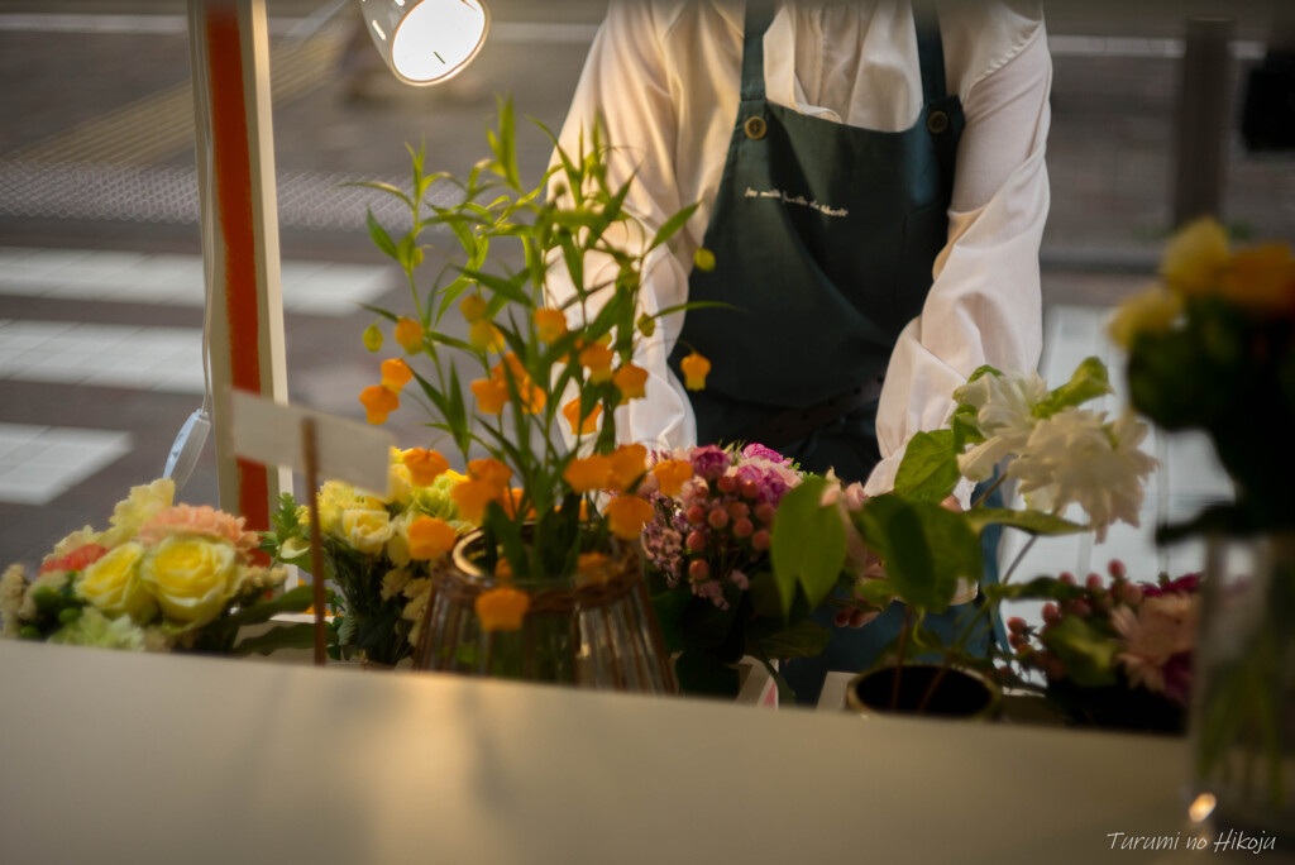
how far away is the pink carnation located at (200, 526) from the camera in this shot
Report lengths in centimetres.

Somewhere near 144.1 centimetres.

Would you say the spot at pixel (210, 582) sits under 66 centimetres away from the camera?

No

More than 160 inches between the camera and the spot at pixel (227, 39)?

No

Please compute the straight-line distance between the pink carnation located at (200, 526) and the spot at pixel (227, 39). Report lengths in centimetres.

That's roughly 78.4 centimetres.

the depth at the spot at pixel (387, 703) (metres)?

0.985 metres, roughly.

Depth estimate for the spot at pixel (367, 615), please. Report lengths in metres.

The camera is 1.499 metres from the spot at pixel (367, 615).

